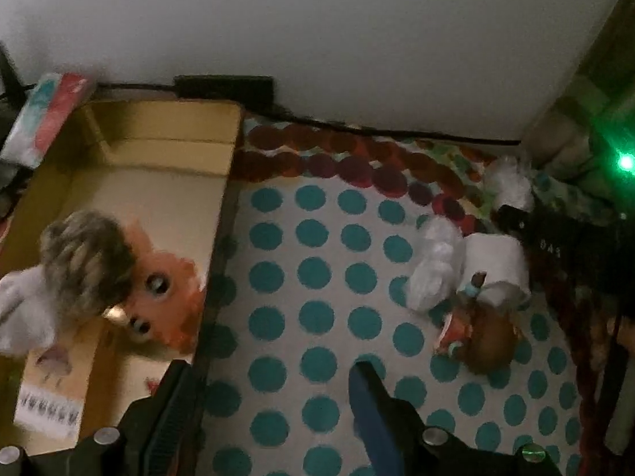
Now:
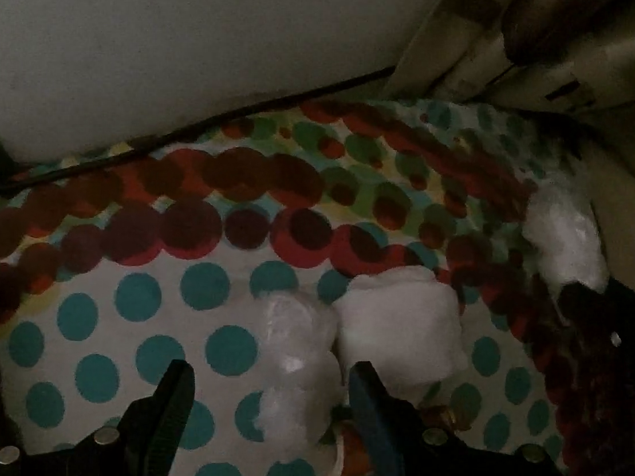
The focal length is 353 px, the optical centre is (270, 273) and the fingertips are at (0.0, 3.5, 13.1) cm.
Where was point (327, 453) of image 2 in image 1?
[436, 328]
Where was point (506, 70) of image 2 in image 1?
[588, 159]
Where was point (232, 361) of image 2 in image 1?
[396, 254]
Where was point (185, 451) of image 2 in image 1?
[353, 293]
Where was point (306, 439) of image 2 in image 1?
[427, 311]
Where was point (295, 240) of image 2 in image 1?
[444, 211]
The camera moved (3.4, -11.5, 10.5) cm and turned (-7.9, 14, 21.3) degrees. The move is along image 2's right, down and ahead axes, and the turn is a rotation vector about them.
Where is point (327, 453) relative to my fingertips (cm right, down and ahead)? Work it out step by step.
Same point in image 1: (436, 328)
Lens distortion: too large to triangulate
Estimated depth: about 15.5 cm
Right of the camera: about 2.8 cm
Down from the camera: about 8.8 cm
Offset = (right, down, depth) - fingertips = (2.8, 8.8, 15.5) - (0.0, 3.5, 13.1) = (2.8, 5.3, 2.4) cm
If I closed now, would that point be between the fingertips? no
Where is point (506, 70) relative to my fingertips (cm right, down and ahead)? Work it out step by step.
Same point in image 1: (588, 159)
Lens distortion: too large to triangulate
Estimated depth: about 17.6 cm
Right of the camera: about 16.6 cm
Down from the camera: about -14.3 cm
Offset = (right, down, depth) - fingertips = (16.6, -14.3, 17.6) - (0.0, 3.5, 13.1) = (16.6, -17.8, 4.5) cm
If I closed now, would that point be between the fingertips? no
